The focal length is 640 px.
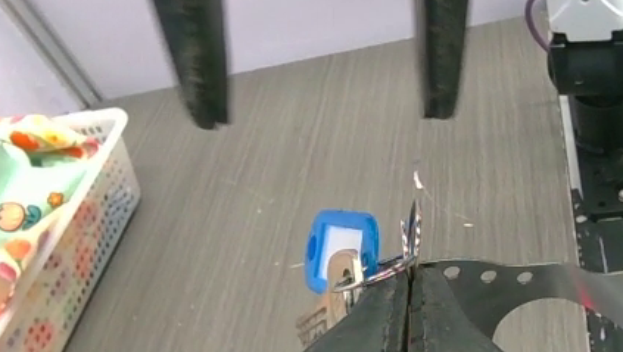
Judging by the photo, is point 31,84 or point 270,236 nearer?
point 270,236

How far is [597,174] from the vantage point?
0.55 meters

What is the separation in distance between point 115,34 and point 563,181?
703 mm

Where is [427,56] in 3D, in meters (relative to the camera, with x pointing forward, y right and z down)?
(0.113, 0.021, -0.021)

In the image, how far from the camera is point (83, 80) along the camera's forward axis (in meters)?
1.06

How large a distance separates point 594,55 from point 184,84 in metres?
0.45

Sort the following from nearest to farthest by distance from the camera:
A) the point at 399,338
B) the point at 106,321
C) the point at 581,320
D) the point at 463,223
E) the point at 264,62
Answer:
1. the point at 399,338
2. the point at 581,320
3. the point at 463,223
4. the point at 106,321
5. the point at 264,62

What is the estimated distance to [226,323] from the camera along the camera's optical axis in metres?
0.61

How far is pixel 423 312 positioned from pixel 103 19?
3.162ft

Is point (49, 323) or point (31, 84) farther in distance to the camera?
point (31, 84)

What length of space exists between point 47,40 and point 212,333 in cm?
60.9

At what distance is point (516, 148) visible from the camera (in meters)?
0.63

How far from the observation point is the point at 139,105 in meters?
1.00

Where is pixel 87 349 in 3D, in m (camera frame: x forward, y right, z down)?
(0.660, -0.216, 0.171)

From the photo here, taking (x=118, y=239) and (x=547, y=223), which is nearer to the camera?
(x=547, y=223)

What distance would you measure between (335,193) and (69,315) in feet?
0.95

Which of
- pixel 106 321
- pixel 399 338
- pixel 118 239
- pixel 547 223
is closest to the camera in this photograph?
pixel 399 338

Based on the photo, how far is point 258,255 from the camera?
664 millimetres

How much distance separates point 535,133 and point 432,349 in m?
0.59

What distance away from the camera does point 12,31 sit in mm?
991

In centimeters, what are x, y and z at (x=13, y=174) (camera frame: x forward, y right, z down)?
(68.0, -28.8, 0.0)

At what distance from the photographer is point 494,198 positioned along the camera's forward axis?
1.944 feet

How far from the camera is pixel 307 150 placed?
76.3cm
